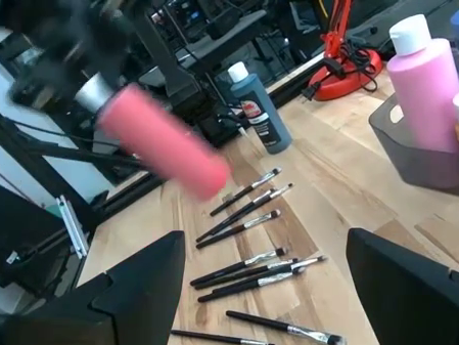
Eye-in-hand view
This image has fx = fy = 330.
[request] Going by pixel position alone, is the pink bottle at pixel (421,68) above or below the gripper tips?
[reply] above
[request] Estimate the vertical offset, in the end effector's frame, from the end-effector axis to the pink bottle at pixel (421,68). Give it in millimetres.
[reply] up by 51
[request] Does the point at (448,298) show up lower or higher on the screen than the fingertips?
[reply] lower
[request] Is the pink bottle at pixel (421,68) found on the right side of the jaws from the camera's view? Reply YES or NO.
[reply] YES
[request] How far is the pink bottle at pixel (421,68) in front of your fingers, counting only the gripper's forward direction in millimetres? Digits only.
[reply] 191
